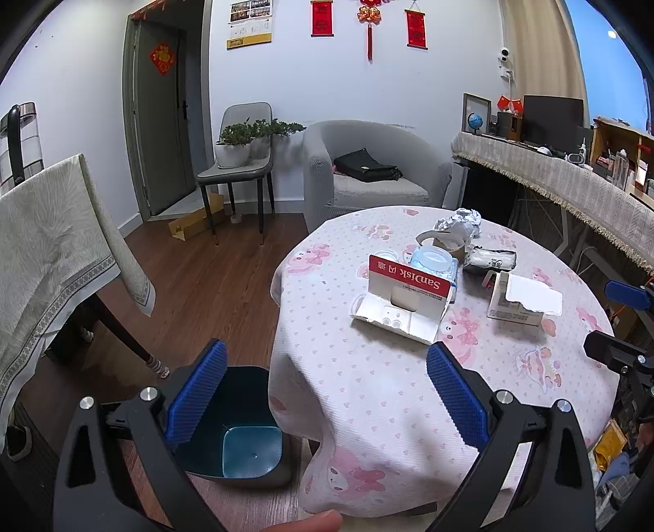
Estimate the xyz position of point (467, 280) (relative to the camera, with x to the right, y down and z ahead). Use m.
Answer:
(0.174, 0.011, 0.270)

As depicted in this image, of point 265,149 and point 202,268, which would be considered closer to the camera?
point 202,268

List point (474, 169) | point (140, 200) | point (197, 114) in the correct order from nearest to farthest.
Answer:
1. point (474, 169)
2. point (140, 200)
3. point (197, 114)

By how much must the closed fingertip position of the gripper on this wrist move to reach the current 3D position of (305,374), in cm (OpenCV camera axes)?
(-1.4, 4.2, 4.6)

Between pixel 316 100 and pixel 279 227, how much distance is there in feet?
2.90

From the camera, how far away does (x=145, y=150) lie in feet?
5.40

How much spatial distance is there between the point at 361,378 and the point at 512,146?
4.450 ft

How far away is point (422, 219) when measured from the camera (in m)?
0.42

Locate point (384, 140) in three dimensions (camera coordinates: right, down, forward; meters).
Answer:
(0.366, -0.800, 1.360)

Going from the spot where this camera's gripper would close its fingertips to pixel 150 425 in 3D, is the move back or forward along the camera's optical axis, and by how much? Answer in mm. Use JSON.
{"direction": "back", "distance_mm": 82}

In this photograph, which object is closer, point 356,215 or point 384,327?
point 384,327

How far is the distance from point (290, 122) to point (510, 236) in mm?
1517

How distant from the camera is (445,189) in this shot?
3.571 ft

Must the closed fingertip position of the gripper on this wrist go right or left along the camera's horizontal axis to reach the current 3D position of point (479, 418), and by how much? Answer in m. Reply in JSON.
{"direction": "right", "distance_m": 0.050}

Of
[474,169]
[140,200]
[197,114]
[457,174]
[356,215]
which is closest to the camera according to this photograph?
[356,215]

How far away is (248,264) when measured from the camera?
4.087 ft

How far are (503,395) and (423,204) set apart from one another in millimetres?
1210

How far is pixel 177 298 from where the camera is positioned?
1.01 metres

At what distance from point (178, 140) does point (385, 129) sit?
2.12 m

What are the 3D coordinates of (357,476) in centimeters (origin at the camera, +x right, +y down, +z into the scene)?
(2.2, 14.2, 13.0)

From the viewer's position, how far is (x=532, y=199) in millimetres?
1189

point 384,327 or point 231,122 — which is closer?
point 384,327

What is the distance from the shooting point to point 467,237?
311mm

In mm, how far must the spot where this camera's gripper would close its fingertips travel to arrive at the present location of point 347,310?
105

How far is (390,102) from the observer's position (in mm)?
1342

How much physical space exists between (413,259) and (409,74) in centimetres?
165.0

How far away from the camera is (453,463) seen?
10.9 cm
